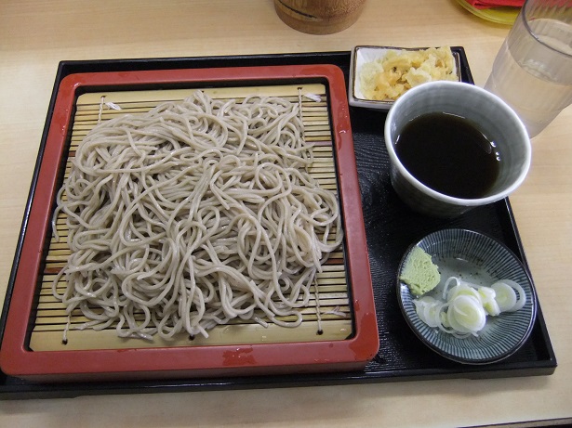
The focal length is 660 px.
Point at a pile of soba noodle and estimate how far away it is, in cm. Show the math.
Pixel: (195, 219)
Edge pixels: (56, 280), (315, 183)
Span in the image = √((315 - 56)² + (280 - 183)²) = 277 px
True span ≈ 16.5 cm
Distance = focal length · true span / span in the image = 660 · 16.5 / 277 = 39.3 cm
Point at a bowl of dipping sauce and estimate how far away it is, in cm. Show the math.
Pixel: (454, 149)
Edge pixels: (385, 137), (530, 160)
Span in the image = √((530 - 385)² + (160 - 137)²) = 147 px
True span ≈ 9.0 cm
Distance = focal length · true span / span in the image = 660 · 9.0 / 147 = 40.4 cm
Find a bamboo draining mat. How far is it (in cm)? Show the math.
Pixel: (219, 334)
Edge pixels: (41, 287), (337, 187)
Span in the image = √((337 - 41)² + (287 - 187)²) = 312 px
True span ≈ 18.3 cm
Distance = focal length · true span / span in the image = 660 · 18.3 / 312 = 38.7 cm
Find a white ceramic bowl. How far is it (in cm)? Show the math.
Pixel: (475, 113)
Edge pixels: (386, 143), (529, 143)
Span in the image = 529 - 386 = 143 px
True span ≈ 8.7 cm
Distance = focal length · true span / span in the image = 660 · 8.7 / 143 = 40.2 cm
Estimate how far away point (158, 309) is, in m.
0.380
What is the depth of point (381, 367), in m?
0.375
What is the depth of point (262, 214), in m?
0.392
